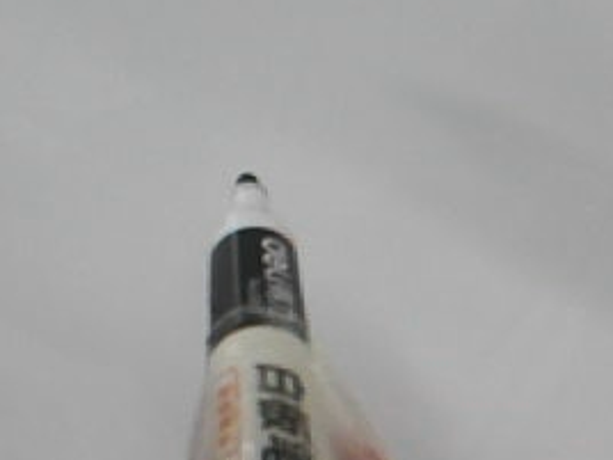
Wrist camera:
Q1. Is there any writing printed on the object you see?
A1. Yes, there is.

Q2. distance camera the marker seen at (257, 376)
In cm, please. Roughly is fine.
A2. 14 centimeters

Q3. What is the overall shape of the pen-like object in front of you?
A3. A cylinder narrowing to a tip

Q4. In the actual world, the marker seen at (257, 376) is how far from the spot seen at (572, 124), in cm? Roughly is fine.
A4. 14 centimeters

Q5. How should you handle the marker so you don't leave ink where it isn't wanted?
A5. Grip it by the barrel and keep its exposed tip from touching anything.

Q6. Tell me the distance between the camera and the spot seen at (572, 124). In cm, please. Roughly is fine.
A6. 26 centimeters

